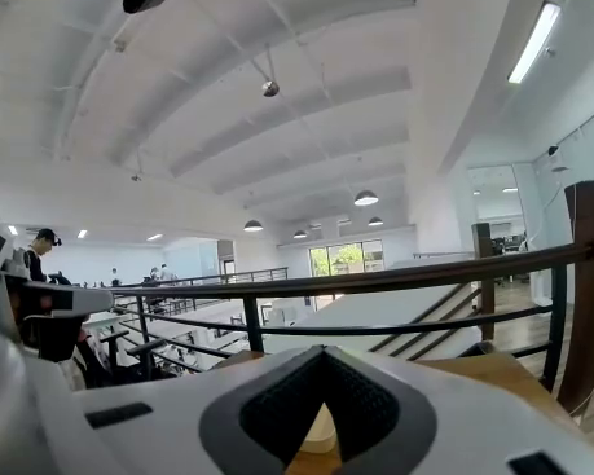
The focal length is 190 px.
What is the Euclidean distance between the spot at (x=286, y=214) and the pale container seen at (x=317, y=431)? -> 6.38 metres
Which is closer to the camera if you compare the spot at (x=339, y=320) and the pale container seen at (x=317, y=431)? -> The pale container seen at (x=317, y=431)
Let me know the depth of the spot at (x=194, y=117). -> 3.36 metres
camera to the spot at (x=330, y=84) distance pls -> 2.93 metres
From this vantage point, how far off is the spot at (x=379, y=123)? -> 3.79 metres
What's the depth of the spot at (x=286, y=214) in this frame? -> 6.54 metres
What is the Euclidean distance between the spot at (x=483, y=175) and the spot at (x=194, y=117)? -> 5.72 metres
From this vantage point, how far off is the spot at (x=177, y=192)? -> 5.44 metres
